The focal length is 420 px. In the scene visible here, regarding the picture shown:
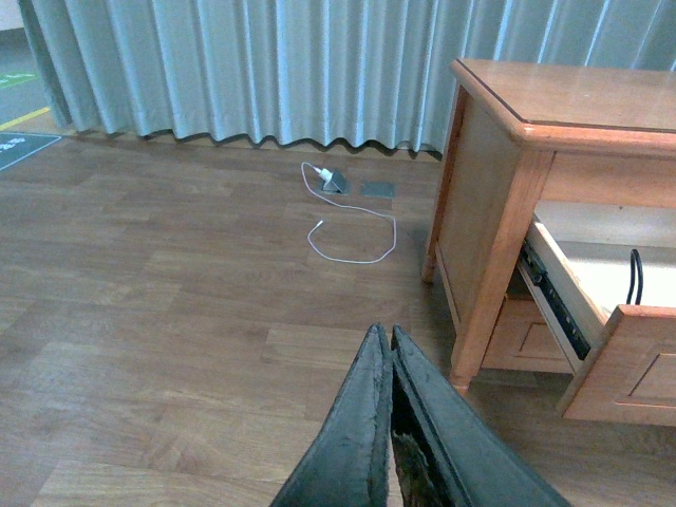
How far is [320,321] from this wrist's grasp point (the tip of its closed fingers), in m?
0.833

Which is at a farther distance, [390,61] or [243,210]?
[390,61]

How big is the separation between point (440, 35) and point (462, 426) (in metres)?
1.713

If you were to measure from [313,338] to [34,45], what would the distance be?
5.370 feet

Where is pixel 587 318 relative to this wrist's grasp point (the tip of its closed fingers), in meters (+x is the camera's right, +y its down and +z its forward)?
(0.230, 0.035, 0.298)

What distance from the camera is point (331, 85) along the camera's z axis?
163.3cm

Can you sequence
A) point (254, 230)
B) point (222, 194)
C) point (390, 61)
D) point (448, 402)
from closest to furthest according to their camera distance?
point (448, 402), point (254, 230), point (222, 194), point (390, 61)

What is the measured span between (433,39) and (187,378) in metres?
1.404

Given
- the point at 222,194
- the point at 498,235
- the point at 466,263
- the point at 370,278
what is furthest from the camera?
the point at 222,194

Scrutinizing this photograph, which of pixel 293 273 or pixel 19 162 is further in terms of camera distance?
pixel 19 162

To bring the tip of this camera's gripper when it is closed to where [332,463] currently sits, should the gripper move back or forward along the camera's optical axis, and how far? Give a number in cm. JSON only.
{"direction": "back", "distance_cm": 3.9}

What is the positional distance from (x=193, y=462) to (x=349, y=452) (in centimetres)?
68.9

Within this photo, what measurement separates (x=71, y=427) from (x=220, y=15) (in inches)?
56.23

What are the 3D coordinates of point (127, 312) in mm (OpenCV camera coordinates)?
(-467, 117, 930)

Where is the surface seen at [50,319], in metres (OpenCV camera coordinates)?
(-0.622, 0.130, 0.904)

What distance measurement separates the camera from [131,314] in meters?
0.924

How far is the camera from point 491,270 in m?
0.562

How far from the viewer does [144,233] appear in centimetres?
119.0

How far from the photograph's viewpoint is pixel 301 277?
41.52 inches

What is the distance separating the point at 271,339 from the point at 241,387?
5.19 inches

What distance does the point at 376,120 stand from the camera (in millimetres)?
1717

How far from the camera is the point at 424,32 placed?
4.987ft

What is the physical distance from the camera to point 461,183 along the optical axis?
2.487 ft

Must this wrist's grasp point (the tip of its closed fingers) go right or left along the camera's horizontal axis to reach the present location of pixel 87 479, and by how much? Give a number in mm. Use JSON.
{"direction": "left", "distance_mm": 382}

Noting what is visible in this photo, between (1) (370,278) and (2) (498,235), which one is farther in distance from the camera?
(1) (370,278)

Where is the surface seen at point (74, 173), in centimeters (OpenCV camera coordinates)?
(-95.0, -30.9, 150.8)

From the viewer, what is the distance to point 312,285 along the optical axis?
3.375 feet
